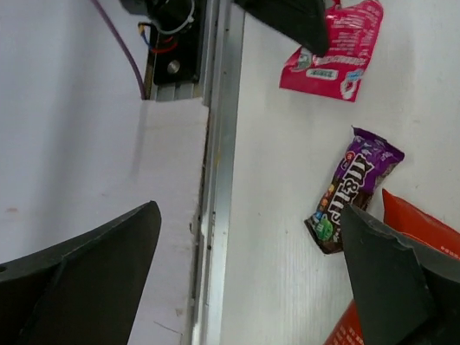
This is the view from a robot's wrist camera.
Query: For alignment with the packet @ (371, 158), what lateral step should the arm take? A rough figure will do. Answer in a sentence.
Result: It comes to 107 mm to the right.
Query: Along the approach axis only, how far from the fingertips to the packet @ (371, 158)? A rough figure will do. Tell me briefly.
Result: 135 mm more.
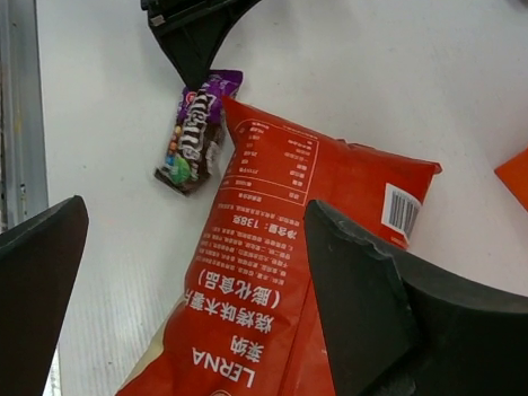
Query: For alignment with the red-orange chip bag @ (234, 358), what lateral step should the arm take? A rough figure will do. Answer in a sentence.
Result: It comes to 19 mm to the right.
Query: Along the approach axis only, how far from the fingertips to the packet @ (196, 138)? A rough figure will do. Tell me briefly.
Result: 178 mm more.
